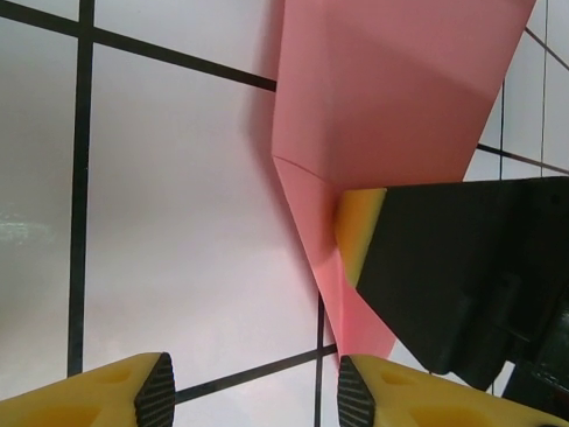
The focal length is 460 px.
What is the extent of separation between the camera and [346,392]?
92mm

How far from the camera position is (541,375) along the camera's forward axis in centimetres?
11.2

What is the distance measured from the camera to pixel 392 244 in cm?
14.4

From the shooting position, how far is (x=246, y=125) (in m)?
0.151

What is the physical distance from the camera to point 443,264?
0.131m

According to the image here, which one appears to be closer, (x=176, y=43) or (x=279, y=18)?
(x=176, y=43)

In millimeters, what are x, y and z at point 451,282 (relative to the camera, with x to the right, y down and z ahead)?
(45, 19, 128)

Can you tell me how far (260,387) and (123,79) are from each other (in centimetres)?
11.1

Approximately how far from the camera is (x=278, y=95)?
16.1 centimetres

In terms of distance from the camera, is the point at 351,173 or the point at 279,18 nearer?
the point at 279,18

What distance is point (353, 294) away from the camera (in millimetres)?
195

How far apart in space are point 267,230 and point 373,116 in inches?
2.75

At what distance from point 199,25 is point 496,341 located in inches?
4.77

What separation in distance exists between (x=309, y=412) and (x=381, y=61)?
145mm

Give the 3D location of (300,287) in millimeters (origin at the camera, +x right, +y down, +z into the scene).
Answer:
(6, 28, 175)

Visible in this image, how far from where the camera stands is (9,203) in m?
0.098

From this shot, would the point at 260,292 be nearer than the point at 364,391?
No
